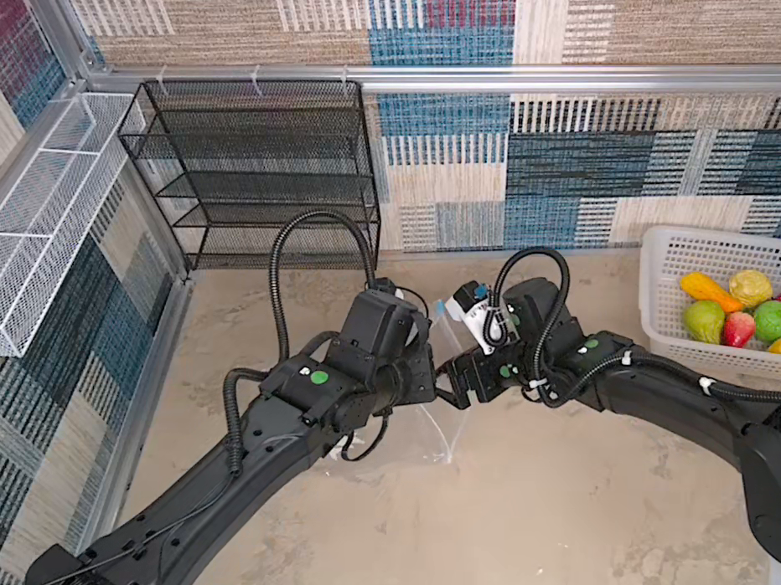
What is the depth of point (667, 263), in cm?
115.4
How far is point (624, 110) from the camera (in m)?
1.04
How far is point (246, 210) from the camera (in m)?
1.18
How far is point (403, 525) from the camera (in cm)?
89.8
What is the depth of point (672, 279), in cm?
117.0
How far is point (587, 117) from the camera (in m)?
1.05
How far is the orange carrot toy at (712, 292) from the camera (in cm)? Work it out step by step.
Opposite edges: (682, 277), (741, 307)
True size ≈ 11.1 cm
Size in pixels = √((741 − 682)² + (307 − 277)²) = 66 px
Focal length ≈ 640 px
Distance = focal length × true size ÷ size in pixels = 640 × 11.1 ÷ 66 = 107.6 cm
